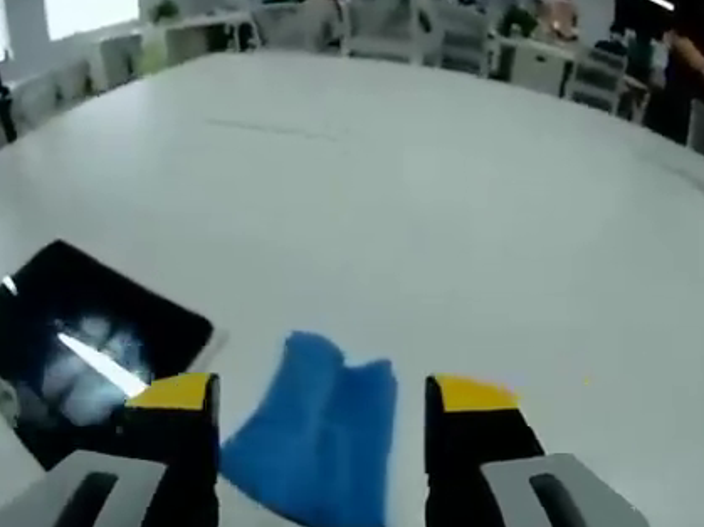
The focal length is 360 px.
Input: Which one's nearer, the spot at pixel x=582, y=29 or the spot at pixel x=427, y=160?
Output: spot at pixel x=427, y=160
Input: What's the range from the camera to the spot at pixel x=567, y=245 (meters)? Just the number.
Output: 0.319
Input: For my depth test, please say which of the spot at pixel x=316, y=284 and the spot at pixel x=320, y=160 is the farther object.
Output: spot at pixel x=320, y=160
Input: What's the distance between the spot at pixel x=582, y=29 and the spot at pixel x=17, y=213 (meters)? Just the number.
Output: 4.129
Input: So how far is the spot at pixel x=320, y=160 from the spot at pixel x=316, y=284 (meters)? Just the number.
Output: 0.208
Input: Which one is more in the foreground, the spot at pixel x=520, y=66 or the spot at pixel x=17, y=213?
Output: spot at pixel x=17, y=213
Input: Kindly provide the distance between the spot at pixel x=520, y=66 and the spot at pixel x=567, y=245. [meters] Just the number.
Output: 2.619
